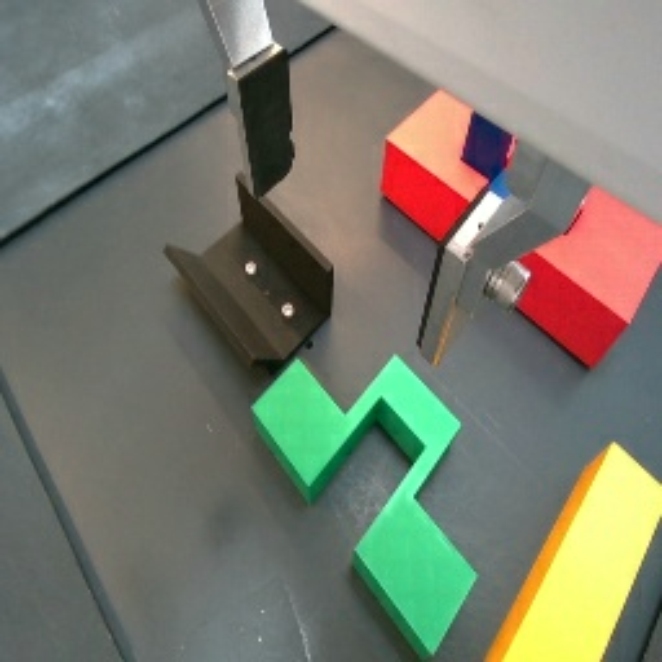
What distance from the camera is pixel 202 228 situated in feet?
1.330

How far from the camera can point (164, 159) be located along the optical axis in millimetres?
452

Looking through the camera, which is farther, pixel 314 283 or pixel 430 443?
pixel 314 283

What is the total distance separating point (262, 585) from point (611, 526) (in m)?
0.222

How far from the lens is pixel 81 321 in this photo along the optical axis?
357mm

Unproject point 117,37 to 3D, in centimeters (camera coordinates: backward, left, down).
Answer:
(-43.3, 22.3, -23.9)

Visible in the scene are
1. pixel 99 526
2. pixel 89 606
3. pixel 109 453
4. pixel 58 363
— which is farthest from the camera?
pixel 58 363

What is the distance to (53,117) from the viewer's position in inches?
15.78

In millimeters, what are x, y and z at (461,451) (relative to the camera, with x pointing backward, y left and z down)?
(-307, -105, 69)

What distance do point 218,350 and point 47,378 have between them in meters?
0.141

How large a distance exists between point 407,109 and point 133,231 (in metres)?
0.334

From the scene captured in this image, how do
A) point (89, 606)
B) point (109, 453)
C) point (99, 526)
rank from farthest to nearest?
point (109, 453), point (99, 526), point (89, 606)

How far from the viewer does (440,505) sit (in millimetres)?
289

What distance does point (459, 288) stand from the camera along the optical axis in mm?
116

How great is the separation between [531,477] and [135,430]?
11.89 inches

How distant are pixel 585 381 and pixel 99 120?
0.507m

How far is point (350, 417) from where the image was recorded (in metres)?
0.286

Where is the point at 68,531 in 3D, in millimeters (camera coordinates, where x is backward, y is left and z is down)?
(-281, 179, 106)

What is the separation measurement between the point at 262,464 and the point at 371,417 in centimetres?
8.5

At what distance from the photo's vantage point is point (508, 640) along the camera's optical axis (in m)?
0.228

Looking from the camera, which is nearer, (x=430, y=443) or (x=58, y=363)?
(x=430, y=443)

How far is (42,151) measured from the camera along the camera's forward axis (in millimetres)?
397

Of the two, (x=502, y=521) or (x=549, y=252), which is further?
(x=549, y=252)
